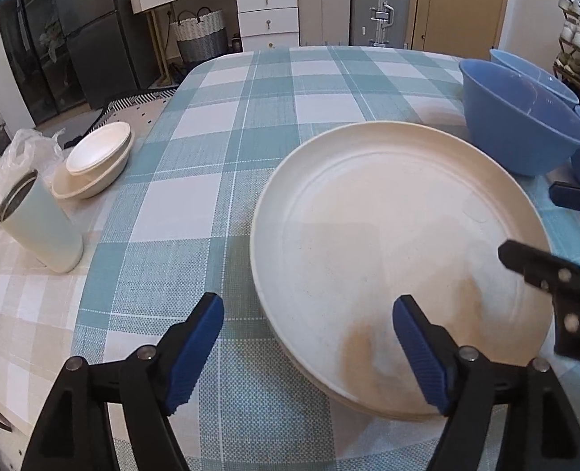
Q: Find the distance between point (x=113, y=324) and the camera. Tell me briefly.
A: 18.9 centimetres, roughly.
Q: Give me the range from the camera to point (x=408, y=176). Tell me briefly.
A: 22.6 centimetres.
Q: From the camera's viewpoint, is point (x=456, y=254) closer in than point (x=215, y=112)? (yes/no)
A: yes
